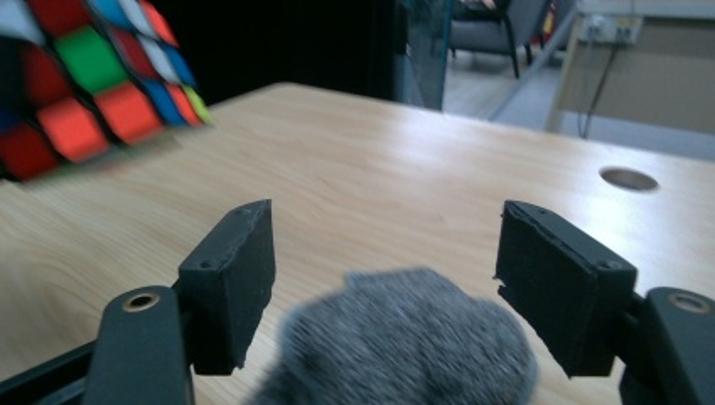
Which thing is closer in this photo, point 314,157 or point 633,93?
point 314,157

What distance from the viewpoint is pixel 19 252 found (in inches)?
11.53

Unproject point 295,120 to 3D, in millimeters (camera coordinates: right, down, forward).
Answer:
(-86, -116, 522)

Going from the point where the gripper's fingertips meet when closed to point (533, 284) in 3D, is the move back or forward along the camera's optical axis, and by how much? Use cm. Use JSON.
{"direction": "back", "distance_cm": 2.7}

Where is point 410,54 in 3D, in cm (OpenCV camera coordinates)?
(24.1, -65.5, 162.7)

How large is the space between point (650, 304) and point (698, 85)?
1.573 meters

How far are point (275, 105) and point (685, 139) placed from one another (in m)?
1.460

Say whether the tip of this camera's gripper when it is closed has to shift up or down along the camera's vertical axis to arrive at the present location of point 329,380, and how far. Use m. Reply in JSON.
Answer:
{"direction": "down", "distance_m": 0.054}

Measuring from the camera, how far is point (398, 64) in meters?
1.481

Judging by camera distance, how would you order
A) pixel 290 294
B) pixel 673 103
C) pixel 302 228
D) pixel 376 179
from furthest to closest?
pixel 673 103
pixel 376 179
pixel 302 228
pixel 290 294

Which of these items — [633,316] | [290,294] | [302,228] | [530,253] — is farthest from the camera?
[302,228]

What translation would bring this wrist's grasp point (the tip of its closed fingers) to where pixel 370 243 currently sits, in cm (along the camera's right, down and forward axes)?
(0.2, 2.7, 17.9)

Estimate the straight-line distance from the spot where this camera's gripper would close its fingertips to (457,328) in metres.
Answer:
0.054

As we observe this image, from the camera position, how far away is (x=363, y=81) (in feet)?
4.663

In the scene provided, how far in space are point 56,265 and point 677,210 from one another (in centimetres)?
51.4

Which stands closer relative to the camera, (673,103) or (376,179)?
(376,179)

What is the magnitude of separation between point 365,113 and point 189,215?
29.9cm

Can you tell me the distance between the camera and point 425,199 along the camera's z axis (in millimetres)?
342

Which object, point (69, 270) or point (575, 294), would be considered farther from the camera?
point (69, 270)

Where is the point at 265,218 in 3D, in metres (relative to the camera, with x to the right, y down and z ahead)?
(-0.024, 0.004, 0.095)

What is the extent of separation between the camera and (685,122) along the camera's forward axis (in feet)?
4.042

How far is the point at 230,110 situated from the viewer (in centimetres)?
56.5

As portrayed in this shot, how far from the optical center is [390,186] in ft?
1.197

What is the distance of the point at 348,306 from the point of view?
0.145 m

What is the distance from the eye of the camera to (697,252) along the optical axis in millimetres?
274

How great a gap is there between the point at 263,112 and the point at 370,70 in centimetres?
93.7

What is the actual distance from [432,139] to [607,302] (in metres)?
0.403
